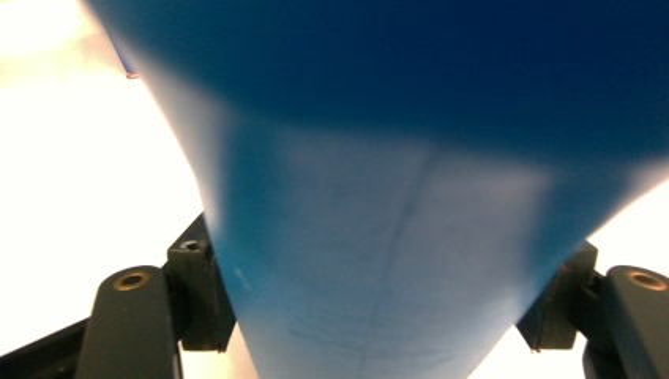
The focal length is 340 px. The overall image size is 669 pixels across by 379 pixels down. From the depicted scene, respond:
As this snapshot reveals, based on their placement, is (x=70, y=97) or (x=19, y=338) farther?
(x=70, y=97)

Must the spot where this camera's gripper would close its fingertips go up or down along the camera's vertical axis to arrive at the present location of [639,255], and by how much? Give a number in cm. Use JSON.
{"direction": "down", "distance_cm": 2.9}

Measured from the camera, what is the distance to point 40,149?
0.734 feet

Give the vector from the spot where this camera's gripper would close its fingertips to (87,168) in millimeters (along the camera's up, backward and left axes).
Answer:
(20, -102, 164)

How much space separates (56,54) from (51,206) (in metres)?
0.187

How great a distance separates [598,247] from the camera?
0.187 meters

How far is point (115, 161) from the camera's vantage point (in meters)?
0.218

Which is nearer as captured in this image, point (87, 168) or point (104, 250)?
point (104, 250)

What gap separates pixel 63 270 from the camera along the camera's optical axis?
0.169 metres

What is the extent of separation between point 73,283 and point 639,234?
0.301 meters

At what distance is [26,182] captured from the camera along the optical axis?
205mm

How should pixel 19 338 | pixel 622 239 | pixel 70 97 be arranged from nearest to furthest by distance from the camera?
1. pixel 19 338
2. pixel 622 239
3. pixel 70 97

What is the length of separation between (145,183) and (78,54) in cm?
18.7

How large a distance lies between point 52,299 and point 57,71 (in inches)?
8.55

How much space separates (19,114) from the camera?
24.6cm

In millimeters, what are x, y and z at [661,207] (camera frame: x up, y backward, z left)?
(-11, -206, -198)

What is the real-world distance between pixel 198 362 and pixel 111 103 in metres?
0.215

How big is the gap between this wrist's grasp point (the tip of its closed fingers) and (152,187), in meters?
0.150

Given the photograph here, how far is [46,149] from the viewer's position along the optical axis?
224 millimetres

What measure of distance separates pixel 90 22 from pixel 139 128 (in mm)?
194

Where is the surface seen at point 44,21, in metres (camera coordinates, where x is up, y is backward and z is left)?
(0.168, -0.341, 0.289)

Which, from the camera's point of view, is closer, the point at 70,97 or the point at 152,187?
the point at 152,187

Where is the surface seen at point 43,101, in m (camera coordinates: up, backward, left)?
(0.066, -0.257, 0.219)

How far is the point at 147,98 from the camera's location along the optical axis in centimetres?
26.2

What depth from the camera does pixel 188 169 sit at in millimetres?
215

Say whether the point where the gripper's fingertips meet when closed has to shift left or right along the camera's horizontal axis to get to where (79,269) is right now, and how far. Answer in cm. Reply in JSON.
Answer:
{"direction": "left", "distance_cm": 13.6}

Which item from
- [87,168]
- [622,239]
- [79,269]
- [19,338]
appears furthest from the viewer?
[87,168]
